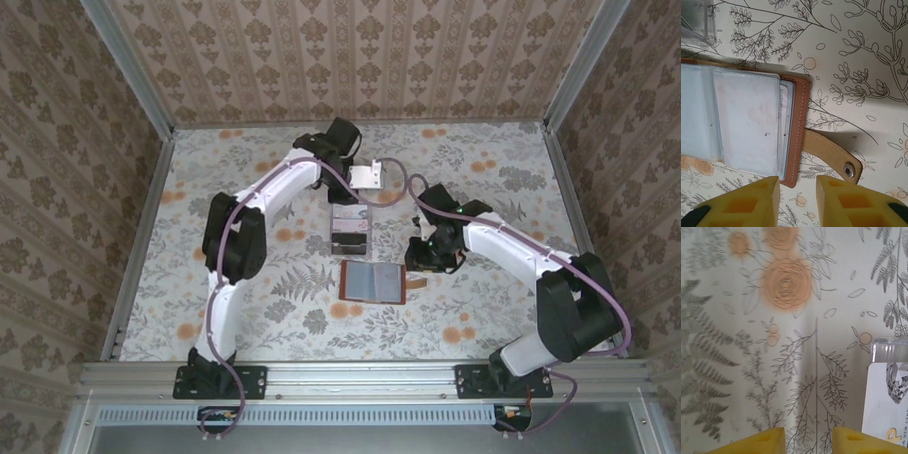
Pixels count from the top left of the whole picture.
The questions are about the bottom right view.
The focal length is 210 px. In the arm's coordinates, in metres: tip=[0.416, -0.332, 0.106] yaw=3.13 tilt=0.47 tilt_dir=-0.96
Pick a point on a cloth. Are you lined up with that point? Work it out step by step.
Cloth: at (737, 336)
Where the gripper would land: (837, 393)
Error right in the image ≈ -0.090 m
Error up in the image ≈ 0.048 m
Image right, in the arm's axes = (cos(yaw), sin(yaw)) = (cos(3.13), sin(3.13)) = (-1.000, 0.012)
Image up, in the arm's axes = (-sin(yaw), cos(yaw)) = (-0.012, -1.000)
Move = error right × image right + error up × image up = -0.090 × (-1.000, 0.012) + 0.048 × (-0.012, -1.000) = (0.089, -0.049) m
Goal = tip + move = (0.416, -0.332) + (0.089, -0.049) = (0.505, -0.381) m
Length of the move = √(0.089² + (-0.049)²) = 0.102 m
Lined up (within 0.02 m)? 0.102 ≥ 0.02, so no
